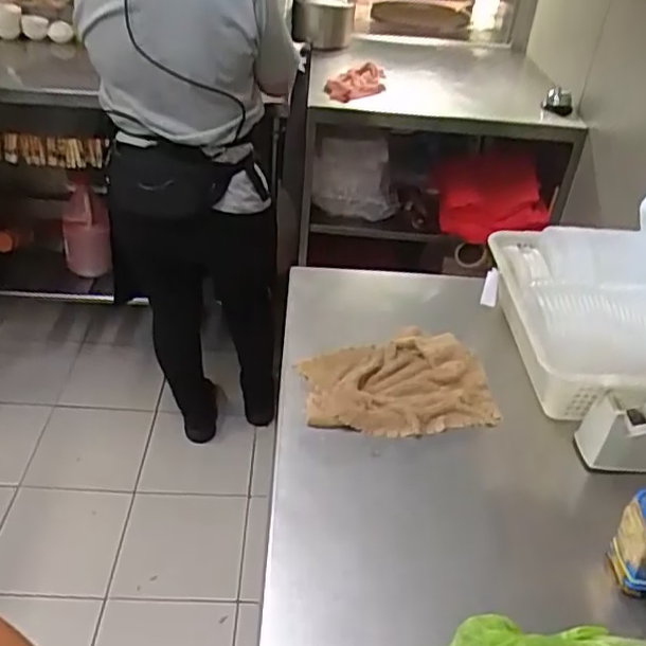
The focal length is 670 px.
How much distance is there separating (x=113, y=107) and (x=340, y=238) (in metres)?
0.804

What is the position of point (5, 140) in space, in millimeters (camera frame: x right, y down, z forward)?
(-940, -542, 1979)

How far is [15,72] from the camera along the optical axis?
251.6 cm

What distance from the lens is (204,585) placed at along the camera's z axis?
1.624m

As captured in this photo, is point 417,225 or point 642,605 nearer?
point 642,605

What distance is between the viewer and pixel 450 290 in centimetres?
110.9

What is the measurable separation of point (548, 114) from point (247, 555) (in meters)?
1.455

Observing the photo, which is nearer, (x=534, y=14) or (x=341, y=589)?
(x=341, y=589)

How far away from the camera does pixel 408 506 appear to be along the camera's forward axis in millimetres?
710

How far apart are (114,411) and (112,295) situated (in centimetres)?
36.7

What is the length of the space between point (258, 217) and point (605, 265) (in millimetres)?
827

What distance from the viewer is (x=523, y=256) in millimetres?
999

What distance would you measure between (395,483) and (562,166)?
1.466 metres

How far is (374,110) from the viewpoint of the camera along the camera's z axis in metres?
1.921

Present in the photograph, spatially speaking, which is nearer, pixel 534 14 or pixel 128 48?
pixel 128 48

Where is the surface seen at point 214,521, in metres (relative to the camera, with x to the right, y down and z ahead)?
(-0.293, 0.535, 1.800)

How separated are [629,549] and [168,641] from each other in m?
1.184

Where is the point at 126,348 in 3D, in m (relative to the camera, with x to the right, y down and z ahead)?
(-0.660, 0.087, 2.243)

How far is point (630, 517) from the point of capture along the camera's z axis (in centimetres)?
66.5

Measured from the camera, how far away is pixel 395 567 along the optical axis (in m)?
0.654

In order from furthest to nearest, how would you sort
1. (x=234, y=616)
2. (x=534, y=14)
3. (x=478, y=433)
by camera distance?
(x=534, y=14) > (x=234, y=616) > (x=478, y=433)

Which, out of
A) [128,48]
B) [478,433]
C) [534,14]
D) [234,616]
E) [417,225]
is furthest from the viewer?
[534,14]

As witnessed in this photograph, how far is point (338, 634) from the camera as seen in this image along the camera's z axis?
0.601 meters
